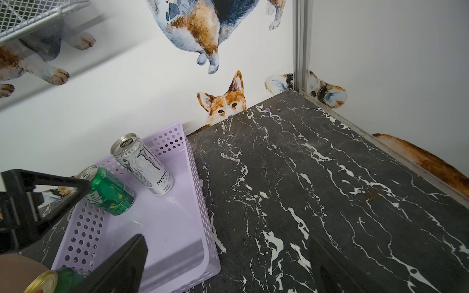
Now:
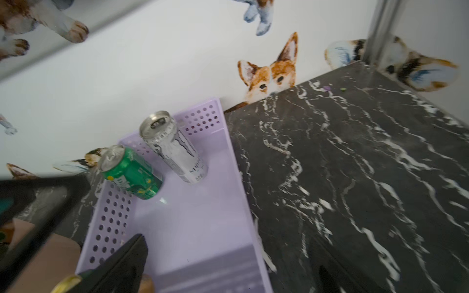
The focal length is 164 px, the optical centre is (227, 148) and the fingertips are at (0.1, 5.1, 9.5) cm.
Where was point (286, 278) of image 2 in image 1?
[233, 256]
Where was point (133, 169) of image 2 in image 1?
[105, 185]
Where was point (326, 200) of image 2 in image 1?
[264, 192]
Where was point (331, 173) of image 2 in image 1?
[268, 171]
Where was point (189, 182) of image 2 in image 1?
[157, 194]
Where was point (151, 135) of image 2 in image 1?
[120, 152]
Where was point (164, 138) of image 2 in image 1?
[131, 154]
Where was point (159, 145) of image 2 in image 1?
[127, 160]
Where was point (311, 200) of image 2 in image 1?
[254, 193]
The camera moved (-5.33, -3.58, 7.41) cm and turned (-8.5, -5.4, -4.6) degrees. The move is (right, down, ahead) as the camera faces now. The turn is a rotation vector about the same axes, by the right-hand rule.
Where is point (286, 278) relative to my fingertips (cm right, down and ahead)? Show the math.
Match in image 1: (233, 256)
Lens distortion: small
With the camera's turn undone = (233, 256) rotated by (8.5, 5.4, 4.6) degrees = (240, 225)
Shift in y = 225 − 278 = -53 px
Pixels from centre = 225 − 148 = 77 px
Depth = (focal length × move down − pixels from centre × move ahead) / shift = (164 × (-3.58) − 77 × 7.41) / (-53) = (-587.12 − 570.57) / (-53) = -1157.69 / (-53) = 21.8 cm
Right of the camera ≈ 7.9 cm
Down from the camera ≈ 16.2 cm
Offset = (right, down, depth) − fingertips = (7.9, 16.2, 21.8) − (0.1, 5.1, 9.5) = (7.8, 11.1, 12.3) cm
Is that point where the fingertips would close? no
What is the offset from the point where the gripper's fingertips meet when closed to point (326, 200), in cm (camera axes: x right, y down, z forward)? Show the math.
Match in image 1: (264, 192)
Lens distortion: small
With the camera's turn undone = (264, 192) rotated by (8.5, 5.4, 4.6) degrees = (277, 171)
Shift in x = 277 − 326 = -49 px
Pixels from centre = 277 − 227 = 50 px
Depth = (focal length × move right − pixels from centre × move ahead) / shift = (164 × (-5.33) − 50 × 7.41) / (-49) = (-874.12 − 370.5) / (-49) = -1244.62 / (-49) = 25.4 cm
Right of the camera ≈ 15.5 cm
Down from the camera ≈ 7.5 cm
Offset = (right, down, depth) − fingertips = (15.5, 7.5, 25.4) − (0.1, 5.1, 9.5) = (15.4, 2.4, 15.9) cm
Is that point where the fingertips would close? no
